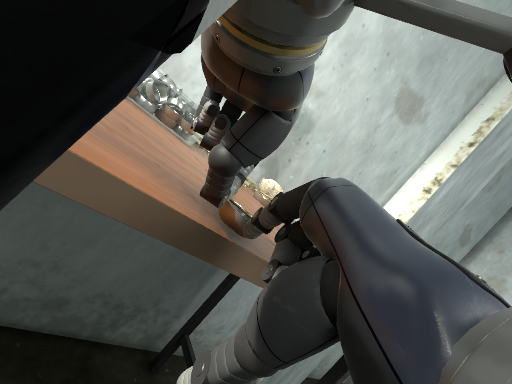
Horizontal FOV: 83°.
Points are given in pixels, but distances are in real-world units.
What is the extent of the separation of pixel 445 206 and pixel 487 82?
1.912ft

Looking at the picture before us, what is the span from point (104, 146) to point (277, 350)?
0.484 feet

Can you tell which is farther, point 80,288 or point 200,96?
point 80,288

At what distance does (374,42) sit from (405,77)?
22.0cm

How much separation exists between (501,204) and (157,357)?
2.32m

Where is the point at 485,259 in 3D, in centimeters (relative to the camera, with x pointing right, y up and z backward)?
(162.3, -47.7, -203.3)

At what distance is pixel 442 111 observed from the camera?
48.94 inches

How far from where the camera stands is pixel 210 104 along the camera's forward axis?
0.677 feet

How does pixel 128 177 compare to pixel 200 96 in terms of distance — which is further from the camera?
pixel 200 96

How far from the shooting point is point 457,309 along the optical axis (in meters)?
0.07

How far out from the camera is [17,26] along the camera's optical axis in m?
0.02

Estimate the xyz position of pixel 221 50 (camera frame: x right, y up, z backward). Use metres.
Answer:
(-0.017, 0.069, -0.140)

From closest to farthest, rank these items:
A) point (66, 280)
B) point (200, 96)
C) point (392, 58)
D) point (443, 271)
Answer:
point (443, 271) → point (200, 96) → point (66, 280) → point (392, 58)

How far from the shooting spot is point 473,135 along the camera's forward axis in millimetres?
1264

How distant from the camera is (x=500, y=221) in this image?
2087 mm

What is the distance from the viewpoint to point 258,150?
0.18 m

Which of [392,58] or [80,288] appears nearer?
[80,288]

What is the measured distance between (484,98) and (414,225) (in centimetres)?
66.6

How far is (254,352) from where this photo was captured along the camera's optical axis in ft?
0.35

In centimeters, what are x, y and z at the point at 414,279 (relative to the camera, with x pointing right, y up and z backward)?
(4.0, -2.2, -7.3)

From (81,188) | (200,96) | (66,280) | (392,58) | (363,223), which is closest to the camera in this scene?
(363,223)

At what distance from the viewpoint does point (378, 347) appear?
69mm

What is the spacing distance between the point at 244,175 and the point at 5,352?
0.93 m
